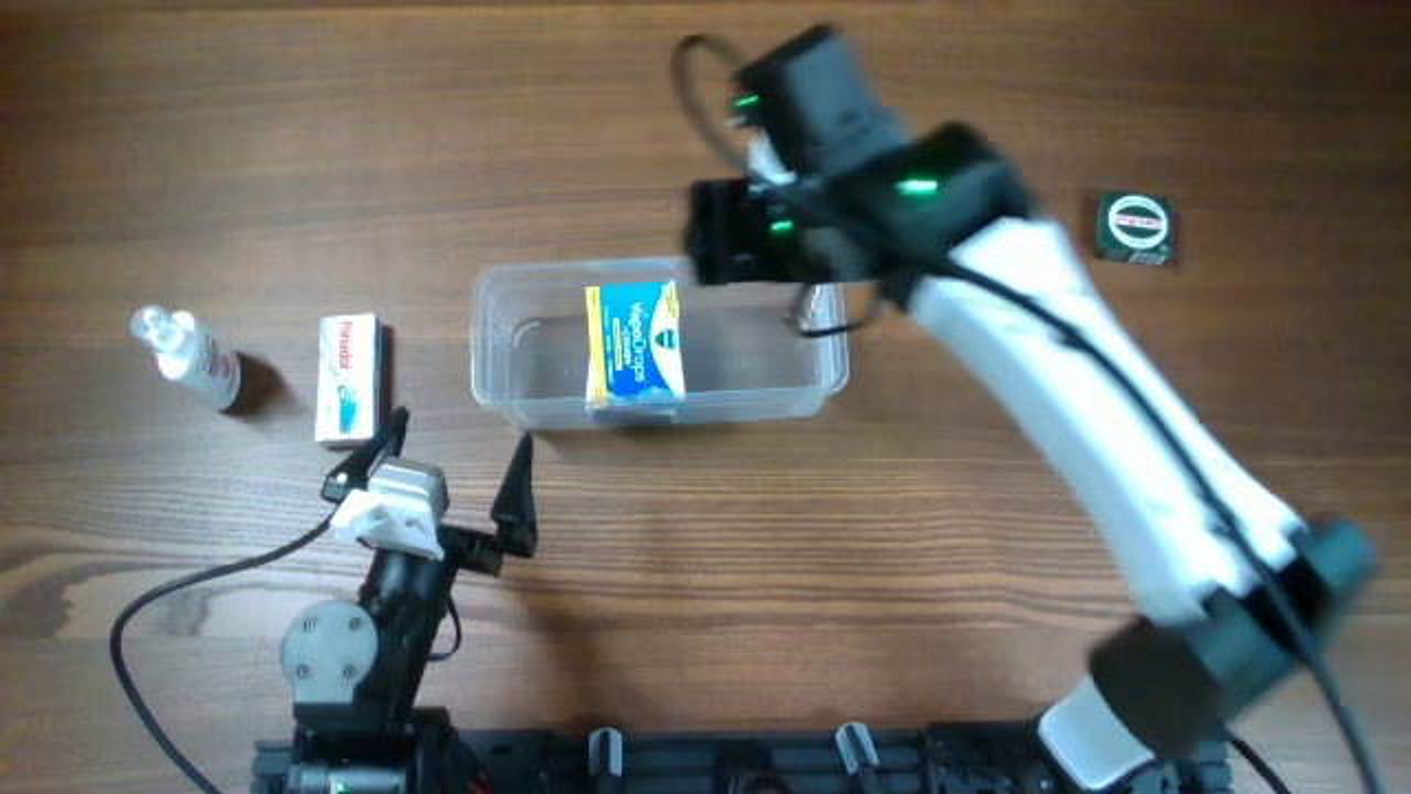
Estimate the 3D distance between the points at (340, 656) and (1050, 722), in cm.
45.3
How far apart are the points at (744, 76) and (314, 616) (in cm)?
39.5
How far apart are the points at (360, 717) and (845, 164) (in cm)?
41.5
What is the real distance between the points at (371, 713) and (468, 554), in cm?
11.7
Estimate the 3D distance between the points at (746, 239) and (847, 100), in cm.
13.7
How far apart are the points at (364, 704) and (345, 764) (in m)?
0.063
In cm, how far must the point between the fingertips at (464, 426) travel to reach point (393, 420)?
5.1
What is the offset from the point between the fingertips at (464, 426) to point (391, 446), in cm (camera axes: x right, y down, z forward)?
-5.5, 1.5, 0.2
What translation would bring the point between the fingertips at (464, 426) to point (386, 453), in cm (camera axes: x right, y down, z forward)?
-5.8, 2.0, 0.2
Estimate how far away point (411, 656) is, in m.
0.665
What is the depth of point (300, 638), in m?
0.590
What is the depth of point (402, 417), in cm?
75.2
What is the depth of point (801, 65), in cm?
49.4
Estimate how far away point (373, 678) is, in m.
0.597
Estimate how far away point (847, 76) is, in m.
0.500
